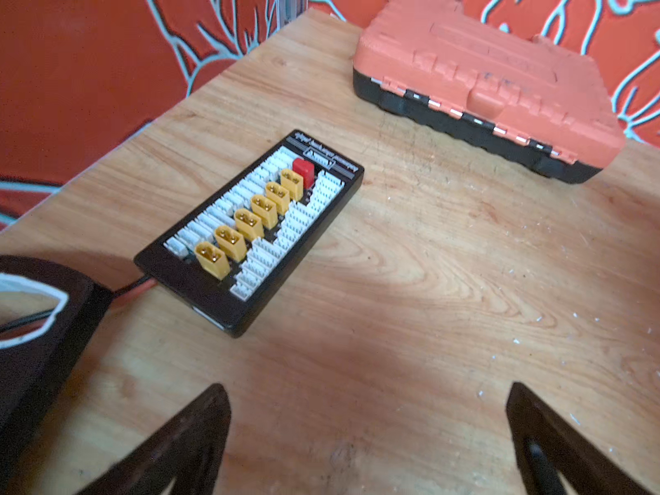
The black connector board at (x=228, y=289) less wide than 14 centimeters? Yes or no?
Yes.
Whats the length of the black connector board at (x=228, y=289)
14.2 centimeters.
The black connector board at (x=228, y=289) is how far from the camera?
15.2 centimeters.
